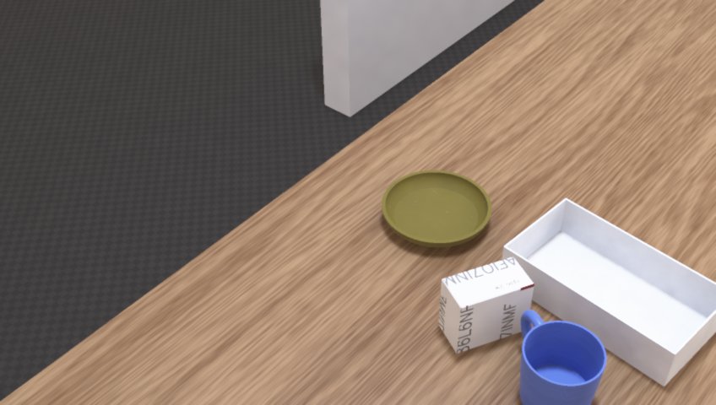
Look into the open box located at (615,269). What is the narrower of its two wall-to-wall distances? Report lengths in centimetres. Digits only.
10
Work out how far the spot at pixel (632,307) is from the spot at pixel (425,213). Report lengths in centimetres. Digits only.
24
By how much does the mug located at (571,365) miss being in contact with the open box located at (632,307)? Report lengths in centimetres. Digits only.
4
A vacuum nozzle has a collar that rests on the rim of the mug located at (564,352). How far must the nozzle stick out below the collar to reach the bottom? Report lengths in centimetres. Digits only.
5
